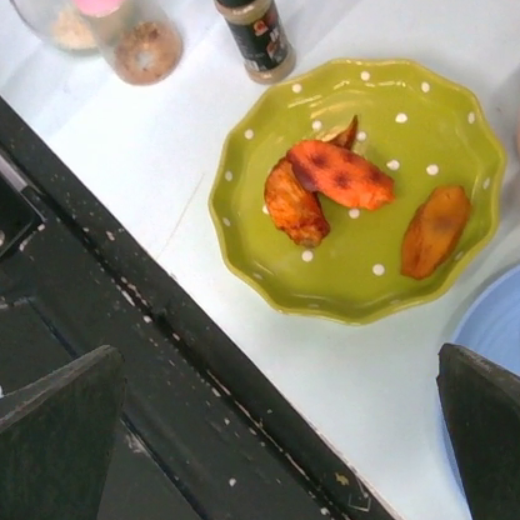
The green plate at pixel (430,140) is roughly 7.5 inches across.
Looking through the camera, the green plate at pixel (430,140) is about 14.4 inches away.
The depth of the jar at pixel (135,31) is 16.1 inches.
